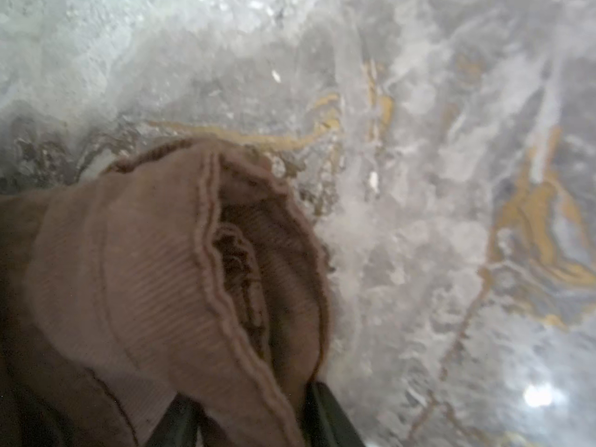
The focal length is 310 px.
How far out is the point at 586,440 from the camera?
79 mm

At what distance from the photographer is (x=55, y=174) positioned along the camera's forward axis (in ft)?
0.40

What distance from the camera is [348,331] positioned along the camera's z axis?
9.2cm

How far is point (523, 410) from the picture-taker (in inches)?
3.21

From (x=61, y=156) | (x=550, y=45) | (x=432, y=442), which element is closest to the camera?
(x=550, y=45)

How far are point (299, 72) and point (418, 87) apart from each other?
0.03 meters

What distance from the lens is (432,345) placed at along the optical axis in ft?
0.28

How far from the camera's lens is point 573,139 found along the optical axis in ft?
0.23

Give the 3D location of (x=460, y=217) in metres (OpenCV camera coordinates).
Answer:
(0.037, -0.001, 0.078)

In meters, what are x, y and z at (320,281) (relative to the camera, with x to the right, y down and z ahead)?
(0.005, 0.015, 0.088)

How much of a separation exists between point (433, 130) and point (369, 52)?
23 mm

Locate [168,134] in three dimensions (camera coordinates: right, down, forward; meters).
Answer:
(-0.044, -0.028, 0.100)

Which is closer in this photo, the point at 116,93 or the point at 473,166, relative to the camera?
the point at 473,166

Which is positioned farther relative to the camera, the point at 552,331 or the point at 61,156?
the point at 61,156

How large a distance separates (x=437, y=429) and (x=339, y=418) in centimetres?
2.9

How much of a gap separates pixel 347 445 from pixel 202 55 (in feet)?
0.34

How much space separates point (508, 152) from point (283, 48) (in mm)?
58

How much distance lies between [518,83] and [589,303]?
1.76 inches

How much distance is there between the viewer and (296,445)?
7.6 cm

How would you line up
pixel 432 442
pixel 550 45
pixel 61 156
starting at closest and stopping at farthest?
pixel 550 45
pixel 432 442
pixel 61 156

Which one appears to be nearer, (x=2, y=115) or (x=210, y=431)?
(x=210, y=431)

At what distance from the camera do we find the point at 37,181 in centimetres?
12.6

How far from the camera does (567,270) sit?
7.4cm
